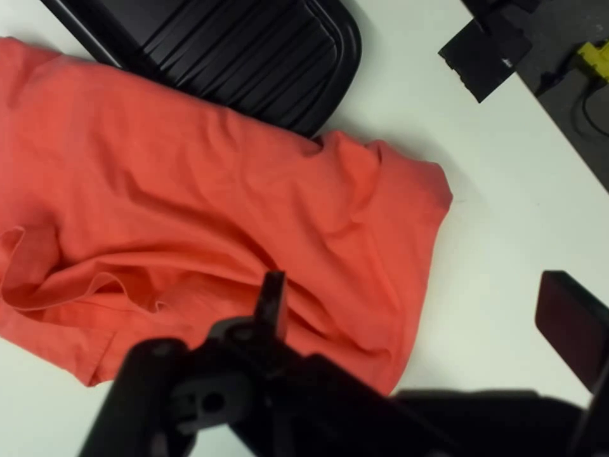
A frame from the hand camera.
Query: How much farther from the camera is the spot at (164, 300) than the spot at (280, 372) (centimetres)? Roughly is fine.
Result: The spot at (164, 300) is 28 centimetres farther back.
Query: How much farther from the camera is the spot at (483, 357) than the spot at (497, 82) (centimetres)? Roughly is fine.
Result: The spot at (483, 357) is 6 centimetres farther back.
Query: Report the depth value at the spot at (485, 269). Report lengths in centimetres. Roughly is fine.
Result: Maybe 39 centimetres.
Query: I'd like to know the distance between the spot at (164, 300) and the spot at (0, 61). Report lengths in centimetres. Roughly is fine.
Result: Somewhere around 21 centimetres.
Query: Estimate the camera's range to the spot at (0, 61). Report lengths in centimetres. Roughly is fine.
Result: The depth is 35 centimetres.
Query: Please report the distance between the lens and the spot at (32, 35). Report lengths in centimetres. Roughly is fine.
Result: Its depth is about 37 centimetres.
